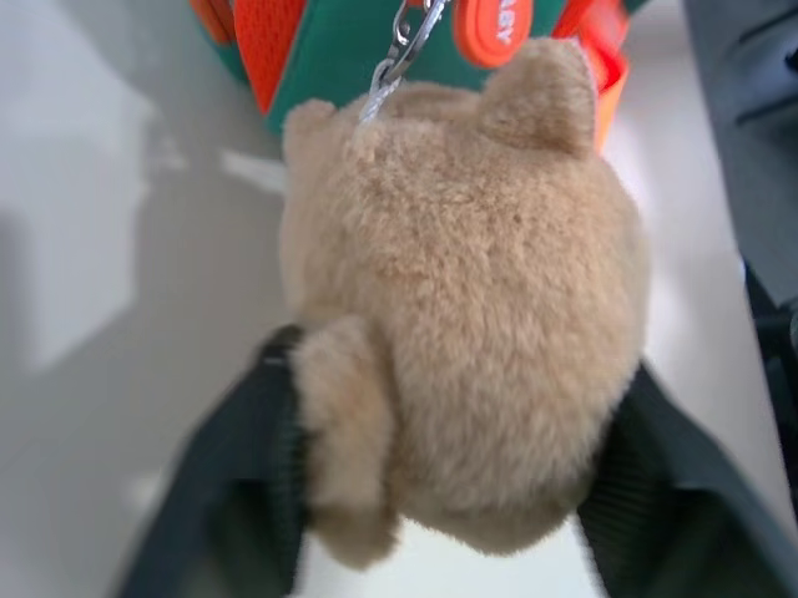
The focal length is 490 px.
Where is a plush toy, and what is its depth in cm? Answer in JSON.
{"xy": [463, 312], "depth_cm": 6.6}
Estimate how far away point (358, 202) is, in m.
0.078
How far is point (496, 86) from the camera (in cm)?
7.7
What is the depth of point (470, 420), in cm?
6.4
